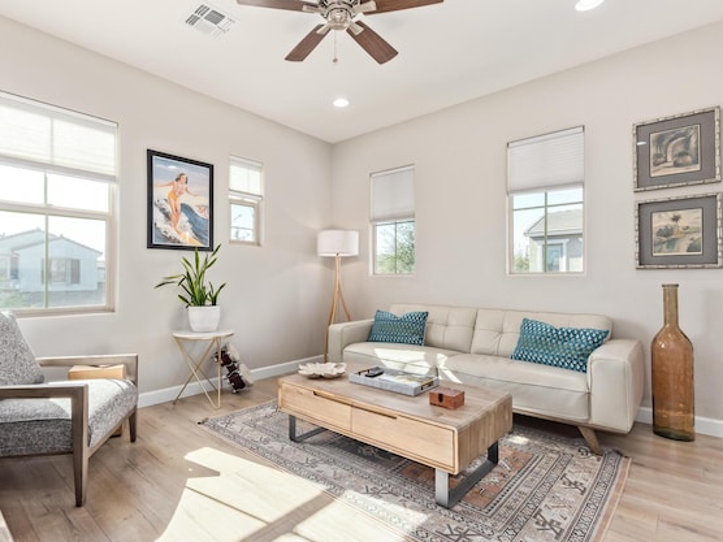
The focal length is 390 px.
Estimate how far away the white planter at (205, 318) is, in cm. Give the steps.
Endpoints: (187, 318), (220, 318)
True size ≈ 27.9 cm
Apparent size = 220 - 187 = 33 px
Depth = focal length × true size / apparent size = 390 × 27.9 / 33 = 329.7 cm
